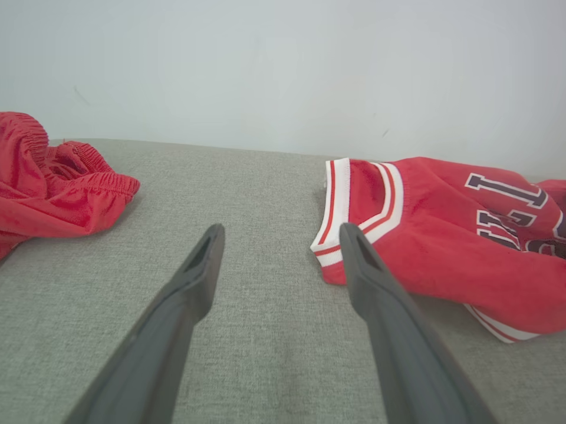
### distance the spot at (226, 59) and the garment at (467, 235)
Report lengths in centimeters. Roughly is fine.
48

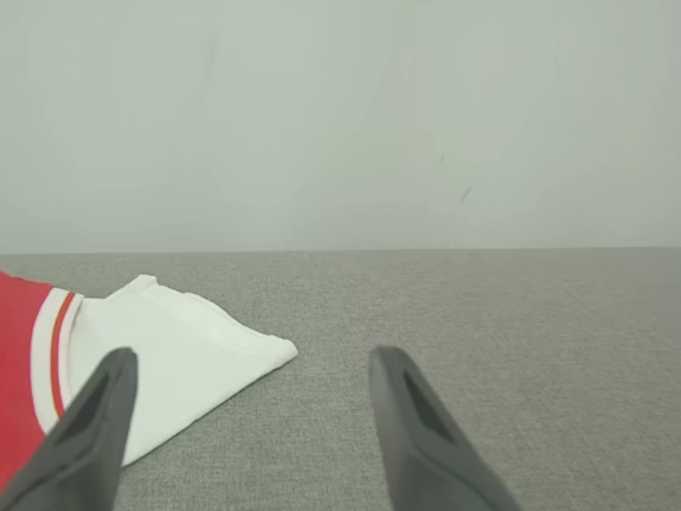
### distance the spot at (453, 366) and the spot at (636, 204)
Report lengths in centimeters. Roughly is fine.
49

